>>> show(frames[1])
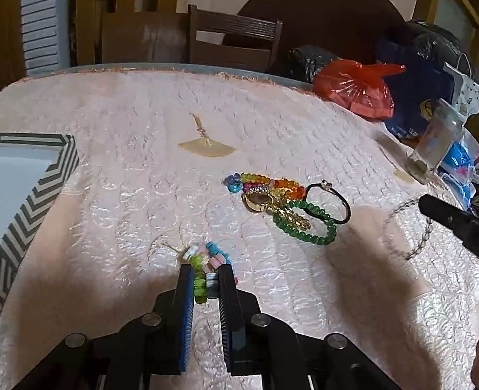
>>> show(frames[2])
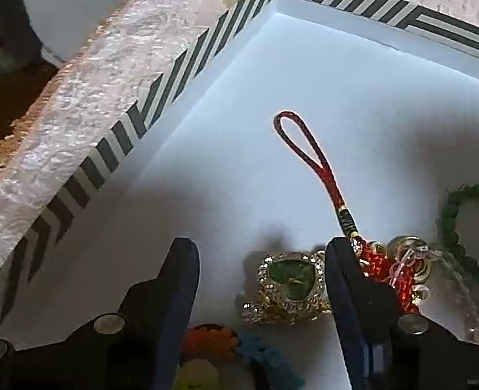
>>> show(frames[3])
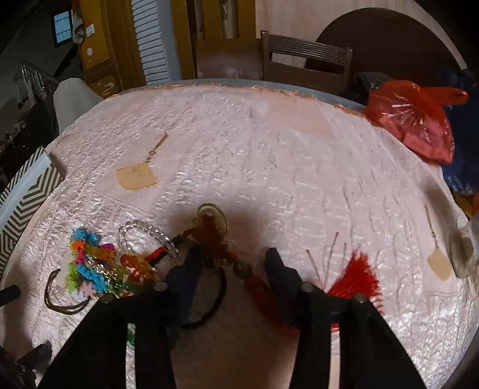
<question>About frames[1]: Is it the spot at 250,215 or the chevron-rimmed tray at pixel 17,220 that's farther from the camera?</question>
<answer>the spot at 250,215</answer>
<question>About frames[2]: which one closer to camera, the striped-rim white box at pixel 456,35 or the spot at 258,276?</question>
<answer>the spot at 258,276</answer>
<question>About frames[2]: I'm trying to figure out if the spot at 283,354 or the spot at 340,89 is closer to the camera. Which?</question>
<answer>the spot at 283,354</answer>
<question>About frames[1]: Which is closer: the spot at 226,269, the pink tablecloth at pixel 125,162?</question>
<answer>the spot at 226,269</answer>
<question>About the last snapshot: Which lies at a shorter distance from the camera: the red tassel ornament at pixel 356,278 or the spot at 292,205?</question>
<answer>the red tassel ornament at pixel 356,278</answer>
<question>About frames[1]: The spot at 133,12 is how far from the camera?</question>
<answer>72.2 centimetres</answer>
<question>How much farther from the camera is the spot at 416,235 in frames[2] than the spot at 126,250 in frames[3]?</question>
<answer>3.7 centimetres</answer>
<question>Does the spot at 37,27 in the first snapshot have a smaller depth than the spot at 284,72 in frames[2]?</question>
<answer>no</answer>
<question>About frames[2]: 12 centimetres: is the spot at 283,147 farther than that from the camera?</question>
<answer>yes</answer>
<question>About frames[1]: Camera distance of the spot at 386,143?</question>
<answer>49.5 centimetres</answer>
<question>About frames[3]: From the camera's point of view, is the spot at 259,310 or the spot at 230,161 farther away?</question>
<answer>the spot at 230,161</answer>
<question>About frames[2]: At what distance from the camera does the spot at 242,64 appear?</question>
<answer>23.7 centimetres</answer>
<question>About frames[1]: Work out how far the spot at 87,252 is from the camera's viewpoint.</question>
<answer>16.9 centimetres</answer>
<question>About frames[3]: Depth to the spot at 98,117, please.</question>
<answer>35.5 centimetres</answer>
